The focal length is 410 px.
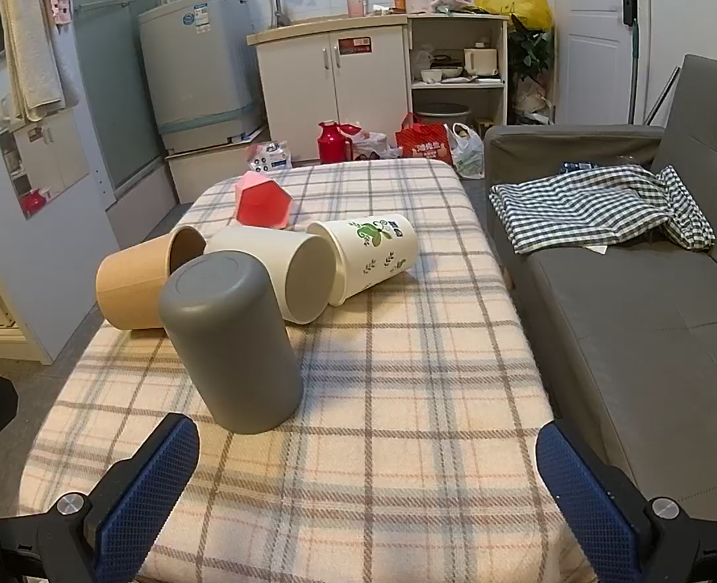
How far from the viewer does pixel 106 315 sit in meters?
0.310

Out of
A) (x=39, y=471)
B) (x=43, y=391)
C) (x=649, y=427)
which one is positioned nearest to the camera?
(x=39, y=471)

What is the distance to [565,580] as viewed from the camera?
15.8cm

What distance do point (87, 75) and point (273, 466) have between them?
1.797m

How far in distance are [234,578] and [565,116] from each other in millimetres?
2220

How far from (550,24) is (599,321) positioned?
180.0 centimetres

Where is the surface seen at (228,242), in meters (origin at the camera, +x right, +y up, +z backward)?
(-0.109, 0.041, -0.325)

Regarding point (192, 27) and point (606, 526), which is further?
point (192, 27)

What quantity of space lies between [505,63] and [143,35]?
1781 mm

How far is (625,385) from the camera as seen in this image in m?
0.469

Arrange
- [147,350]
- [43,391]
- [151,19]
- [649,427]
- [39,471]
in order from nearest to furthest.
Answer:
[39,471] → [147,350] → [649,427] → [43,391] → [151,19]

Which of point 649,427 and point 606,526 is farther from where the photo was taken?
point 649,427

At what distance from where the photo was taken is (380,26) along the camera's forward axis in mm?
1565

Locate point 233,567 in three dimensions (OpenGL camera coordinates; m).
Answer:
(-0.067, -0.144, -0.170)

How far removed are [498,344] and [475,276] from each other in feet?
0.293

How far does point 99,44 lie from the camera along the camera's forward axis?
4.171 ft

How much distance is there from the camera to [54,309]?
3.666 feet

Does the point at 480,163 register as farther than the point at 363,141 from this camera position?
Yes

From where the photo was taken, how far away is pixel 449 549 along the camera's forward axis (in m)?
0.173

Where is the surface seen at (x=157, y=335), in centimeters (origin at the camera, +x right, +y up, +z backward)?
(-18.4, -3.9, -33.8)

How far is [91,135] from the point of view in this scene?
132.3cm

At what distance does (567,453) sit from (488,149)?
105.3cm

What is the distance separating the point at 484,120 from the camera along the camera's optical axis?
6.452 feet
